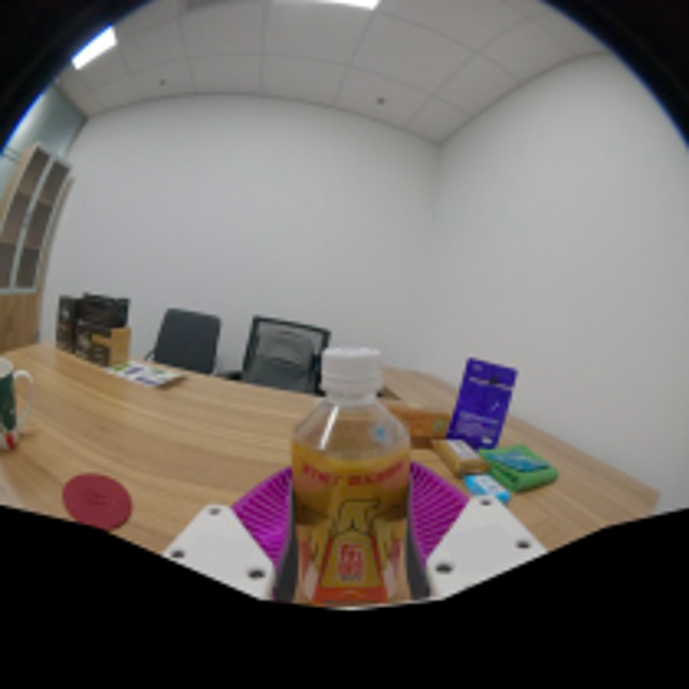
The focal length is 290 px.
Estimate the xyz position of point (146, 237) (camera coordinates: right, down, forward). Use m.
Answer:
(-1.319, -0.709, 1.451)

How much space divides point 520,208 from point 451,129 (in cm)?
113.2

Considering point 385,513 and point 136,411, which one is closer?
point 385,513

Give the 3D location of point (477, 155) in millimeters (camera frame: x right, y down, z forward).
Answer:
(830, -1205, 1370)

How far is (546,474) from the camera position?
0.38 metres

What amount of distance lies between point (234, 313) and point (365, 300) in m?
0.84

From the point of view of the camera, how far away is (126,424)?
1.065 feet

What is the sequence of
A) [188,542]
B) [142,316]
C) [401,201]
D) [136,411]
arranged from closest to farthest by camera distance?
[188,542] < [136,411] < [142,316] < [401,201]

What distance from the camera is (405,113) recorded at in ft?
5.05

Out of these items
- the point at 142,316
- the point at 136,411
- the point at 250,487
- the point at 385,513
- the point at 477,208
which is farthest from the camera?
the point at 142,316

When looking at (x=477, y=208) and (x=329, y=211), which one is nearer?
(x=477, y=208)

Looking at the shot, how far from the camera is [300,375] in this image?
139.6 centimetres

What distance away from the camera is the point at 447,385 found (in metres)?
1.46

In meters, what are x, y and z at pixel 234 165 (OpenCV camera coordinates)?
(-0.743, -1.196, 1.534)

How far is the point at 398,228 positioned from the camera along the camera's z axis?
185.8cm

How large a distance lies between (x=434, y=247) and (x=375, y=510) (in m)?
1.98

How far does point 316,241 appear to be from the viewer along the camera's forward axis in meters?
1.74

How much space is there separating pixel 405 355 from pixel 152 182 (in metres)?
2.23

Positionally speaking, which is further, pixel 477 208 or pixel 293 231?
pixel 293 231

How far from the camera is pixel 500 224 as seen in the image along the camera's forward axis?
3.938 feet

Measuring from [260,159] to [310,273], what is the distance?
89.8cm

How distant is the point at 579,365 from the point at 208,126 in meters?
2.55

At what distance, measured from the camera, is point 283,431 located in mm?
494
